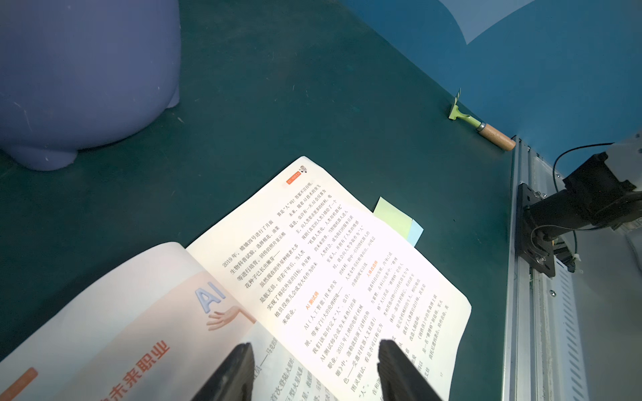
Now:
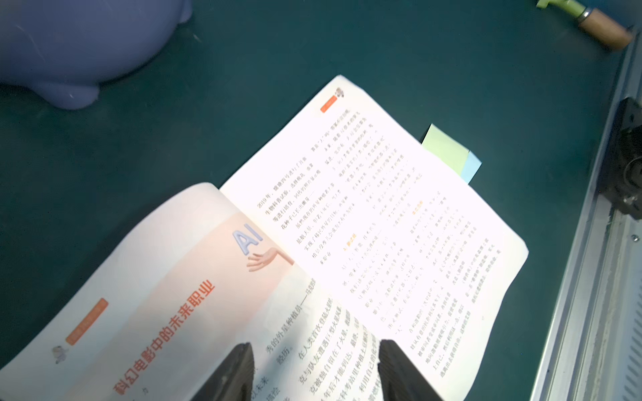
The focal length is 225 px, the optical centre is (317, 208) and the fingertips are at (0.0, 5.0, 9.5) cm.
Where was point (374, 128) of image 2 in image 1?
[333, 198]
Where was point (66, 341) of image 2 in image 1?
out of view
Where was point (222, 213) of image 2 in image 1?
[186, 271]
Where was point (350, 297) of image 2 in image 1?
[312, 358]
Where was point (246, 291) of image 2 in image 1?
[203, 352]
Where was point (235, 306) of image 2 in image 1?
[190, 369]
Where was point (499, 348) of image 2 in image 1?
out of view
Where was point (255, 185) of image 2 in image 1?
[222, 245]
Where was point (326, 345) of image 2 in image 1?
out of view
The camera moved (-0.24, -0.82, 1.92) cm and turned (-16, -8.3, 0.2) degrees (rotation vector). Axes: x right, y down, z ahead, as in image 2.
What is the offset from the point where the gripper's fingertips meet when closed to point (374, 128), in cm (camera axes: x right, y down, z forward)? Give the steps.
Same point in image 1: (333, 198)
Lens distortion: small
Corrected for the turn = (333, 198) rotated by (16, 8.3, -0.2) degrees = (368, 131)
Shift in x = 368 - 374 = -6 px, too small to triangulate
Depth by eye ~ 21.9 cm
Right of the camera ~ 5.5 cm
Down from the camera ~ -7.3 cm
From the fingertips = (right, down, depth) - fingertips = (5.5, -7.3, 21.9) - (0.0, 5.0, 9.5) = (5.5, -12.3, 12.4) cm
Would closing now pinch that exact spot? no
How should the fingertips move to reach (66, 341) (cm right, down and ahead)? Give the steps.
Same point in image 1: out of view, so can't triangulate
Depth by eye ~ 11.4 cm
Right of the camera ~ -12.8 cm
Down from the camera ~ 6.3 cm
From the fingertips = (right, down, depth) - fingertips = (-12.8, 6.3, 11.4) - (0.0, 5.0, 9.5) = (-12.8, 1.3, 1.9) cm
Would closing now pinch that exact spot? no
